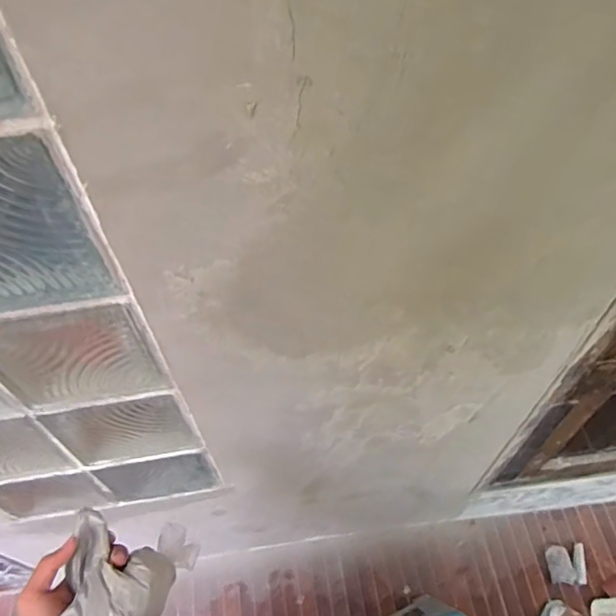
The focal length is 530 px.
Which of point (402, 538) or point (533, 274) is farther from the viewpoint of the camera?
point (402, 538)

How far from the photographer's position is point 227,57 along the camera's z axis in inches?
14.22

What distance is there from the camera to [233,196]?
0.452m

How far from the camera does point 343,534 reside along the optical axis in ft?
4.440

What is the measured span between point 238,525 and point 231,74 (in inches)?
40.68

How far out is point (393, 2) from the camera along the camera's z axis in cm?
35.3

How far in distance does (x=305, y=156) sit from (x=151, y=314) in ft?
0.780

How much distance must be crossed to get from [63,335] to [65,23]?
1.082 ft

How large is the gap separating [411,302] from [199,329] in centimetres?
23.8

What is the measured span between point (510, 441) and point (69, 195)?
87.7cm

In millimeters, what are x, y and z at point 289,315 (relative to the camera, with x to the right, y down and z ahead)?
(-21, 9, 595)

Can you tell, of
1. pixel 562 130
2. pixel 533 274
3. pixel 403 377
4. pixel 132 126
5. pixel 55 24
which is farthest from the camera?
pixel 403 377

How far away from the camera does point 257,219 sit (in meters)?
0.476

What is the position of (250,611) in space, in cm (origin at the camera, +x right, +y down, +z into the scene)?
(-14.4, 76.4, 128.8)

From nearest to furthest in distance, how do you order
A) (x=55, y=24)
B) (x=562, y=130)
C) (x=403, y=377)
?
(x=55, y=24)
(x=562, y=130)
(x=403, y=377)

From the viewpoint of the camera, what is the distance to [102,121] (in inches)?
14.94

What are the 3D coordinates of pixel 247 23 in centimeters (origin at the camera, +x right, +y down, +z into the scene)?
(-3.8, -17.9, 34.6)

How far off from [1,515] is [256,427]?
0.487 metres

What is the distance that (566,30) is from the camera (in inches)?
14.86

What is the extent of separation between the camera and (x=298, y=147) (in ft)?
1.395

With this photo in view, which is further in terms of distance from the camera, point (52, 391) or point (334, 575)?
point (334, 575)

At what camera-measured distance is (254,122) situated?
15.83 inches

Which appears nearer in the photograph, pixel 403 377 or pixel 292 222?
pixel 292 222
